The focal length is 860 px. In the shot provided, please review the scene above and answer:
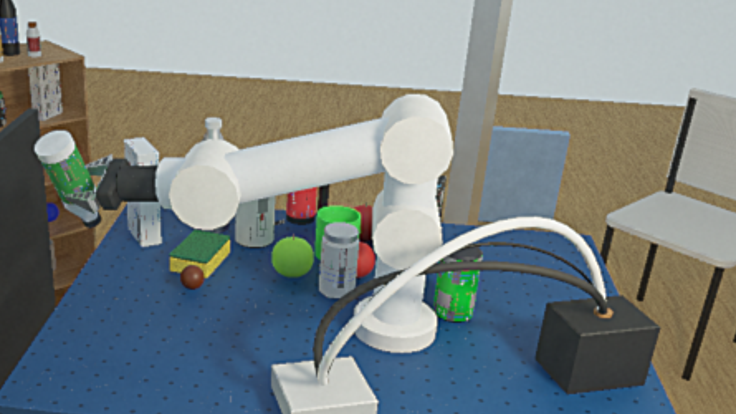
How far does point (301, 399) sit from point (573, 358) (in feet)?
1.306

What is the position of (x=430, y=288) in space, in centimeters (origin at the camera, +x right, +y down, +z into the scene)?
(10.9, 14.5, 155.0)

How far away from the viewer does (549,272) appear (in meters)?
1.201

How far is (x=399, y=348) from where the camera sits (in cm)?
134.2

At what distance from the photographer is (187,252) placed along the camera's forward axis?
1.520 metres

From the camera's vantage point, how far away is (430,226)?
1271 mm

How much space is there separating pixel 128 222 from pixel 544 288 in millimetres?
793

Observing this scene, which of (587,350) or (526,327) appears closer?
(587,350)

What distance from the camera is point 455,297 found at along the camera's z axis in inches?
56.15

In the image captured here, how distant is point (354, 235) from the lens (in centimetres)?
144.5

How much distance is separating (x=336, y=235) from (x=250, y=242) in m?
0.254

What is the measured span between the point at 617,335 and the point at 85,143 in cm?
200.8

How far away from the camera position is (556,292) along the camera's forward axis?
1.580 meters

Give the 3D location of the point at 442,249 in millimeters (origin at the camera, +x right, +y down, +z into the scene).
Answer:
(91, 53, 1093)

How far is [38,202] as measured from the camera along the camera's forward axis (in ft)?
5.841
